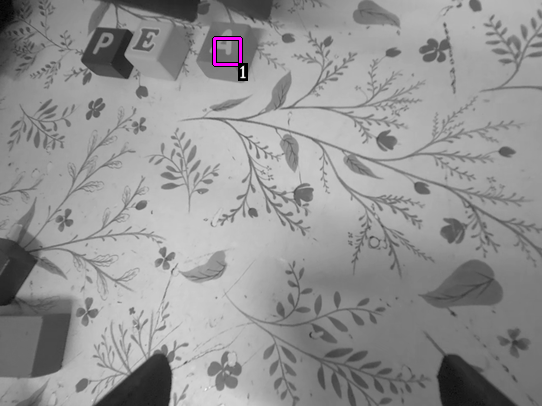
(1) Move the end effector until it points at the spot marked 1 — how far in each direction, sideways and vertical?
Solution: left: 51mm / up: 96mm
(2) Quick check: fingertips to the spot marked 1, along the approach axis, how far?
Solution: ~138mm
